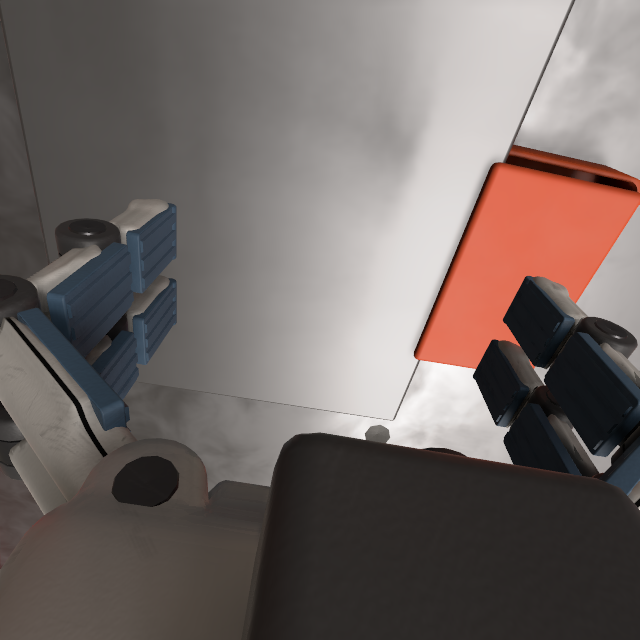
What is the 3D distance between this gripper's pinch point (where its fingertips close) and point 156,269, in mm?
64

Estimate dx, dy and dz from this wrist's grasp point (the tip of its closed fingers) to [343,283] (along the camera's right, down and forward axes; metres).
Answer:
(0.007, -0.016, 0.113)

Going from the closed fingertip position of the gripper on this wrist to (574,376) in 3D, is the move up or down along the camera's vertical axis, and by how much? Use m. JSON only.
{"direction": "down", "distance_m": 0.023}

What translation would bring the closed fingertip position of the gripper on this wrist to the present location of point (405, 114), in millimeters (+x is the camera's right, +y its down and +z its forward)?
(36, -98, 58)

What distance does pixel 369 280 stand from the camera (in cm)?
26.1

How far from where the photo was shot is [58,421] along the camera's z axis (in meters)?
0.06

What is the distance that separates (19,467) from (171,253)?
0.242 ft

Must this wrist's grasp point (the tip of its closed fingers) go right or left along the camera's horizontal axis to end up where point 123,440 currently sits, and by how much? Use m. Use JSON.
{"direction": "left", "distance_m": 0.038}

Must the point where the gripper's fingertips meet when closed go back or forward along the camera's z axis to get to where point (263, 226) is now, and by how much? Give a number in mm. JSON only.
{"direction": "forward", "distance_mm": 93}

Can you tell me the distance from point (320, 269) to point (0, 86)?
22.6 cm

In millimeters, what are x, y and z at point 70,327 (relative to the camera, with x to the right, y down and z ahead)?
(-53, 2, 85)

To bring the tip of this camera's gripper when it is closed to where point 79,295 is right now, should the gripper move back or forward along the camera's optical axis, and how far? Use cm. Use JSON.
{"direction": "back", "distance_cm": 6.4}

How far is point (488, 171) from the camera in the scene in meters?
0.22

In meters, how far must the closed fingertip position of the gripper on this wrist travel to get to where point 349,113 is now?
0.12

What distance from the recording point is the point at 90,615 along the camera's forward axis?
3.7cm

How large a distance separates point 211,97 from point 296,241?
87 mm

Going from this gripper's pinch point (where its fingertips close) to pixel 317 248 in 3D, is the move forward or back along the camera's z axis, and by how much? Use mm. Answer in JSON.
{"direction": "forward", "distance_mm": 100}

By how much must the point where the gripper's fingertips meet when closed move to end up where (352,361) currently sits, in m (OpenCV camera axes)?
(0.016, 0.038, 0.149)

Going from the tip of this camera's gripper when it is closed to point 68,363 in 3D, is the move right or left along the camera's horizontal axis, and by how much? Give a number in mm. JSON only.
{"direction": "left", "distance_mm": 49}

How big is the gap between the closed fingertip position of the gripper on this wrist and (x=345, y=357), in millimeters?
152
